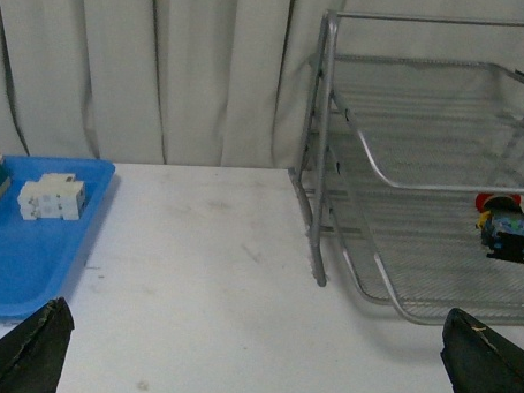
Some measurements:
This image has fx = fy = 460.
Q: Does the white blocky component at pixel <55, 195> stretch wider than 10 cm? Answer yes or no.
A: No.
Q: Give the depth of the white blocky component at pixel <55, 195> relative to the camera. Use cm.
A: 59.1 cm.
